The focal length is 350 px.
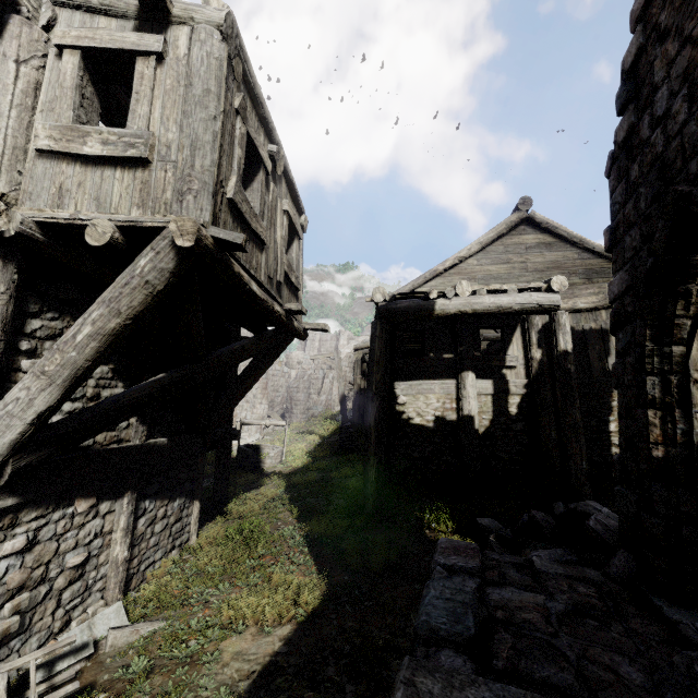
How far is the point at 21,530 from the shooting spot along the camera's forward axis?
4016 millimetres

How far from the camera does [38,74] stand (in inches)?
158

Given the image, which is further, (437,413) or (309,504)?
(437,413)

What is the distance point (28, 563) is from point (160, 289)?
3.67m

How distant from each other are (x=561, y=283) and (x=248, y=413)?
19313 mm

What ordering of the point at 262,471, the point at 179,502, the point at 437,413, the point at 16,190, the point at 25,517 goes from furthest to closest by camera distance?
the point at 262,471, the point at 437,413, the point at 179,502, the point at 25,517, the point at 16,190

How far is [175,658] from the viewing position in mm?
4297

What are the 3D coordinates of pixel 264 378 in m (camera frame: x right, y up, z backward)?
(-5.73, -2.03, -23.64)

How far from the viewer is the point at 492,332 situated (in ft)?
80.0

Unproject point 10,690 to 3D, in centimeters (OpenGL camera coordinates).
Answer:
(-354, -357, -364)

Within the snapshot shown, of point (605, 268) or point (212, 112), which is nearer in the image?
point (212, 112)

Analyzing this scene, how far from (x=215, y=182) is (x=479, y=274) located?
9416 millimetres

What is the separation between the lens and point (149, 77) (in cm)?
392

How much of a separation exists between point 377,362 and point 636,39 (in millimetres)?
6910

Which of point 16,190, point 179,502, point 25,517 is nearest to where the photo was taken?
point 16,190

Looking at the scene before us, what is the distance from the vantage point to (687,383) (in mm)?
3787

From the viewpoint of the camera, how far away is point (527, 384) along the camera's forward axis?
10.4m

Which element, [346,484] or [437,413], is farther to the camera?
[346,484]

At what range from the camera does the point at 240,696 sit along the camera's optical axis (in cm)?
375

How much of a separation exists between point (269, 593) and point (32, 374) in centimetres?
444

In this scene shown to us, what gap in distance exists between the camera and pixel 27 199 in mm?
3822

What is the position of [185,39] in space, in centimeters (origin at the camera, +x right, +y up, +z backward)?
(-187, 355, -401)

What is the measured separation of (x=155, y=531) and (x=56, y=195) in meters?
5.72
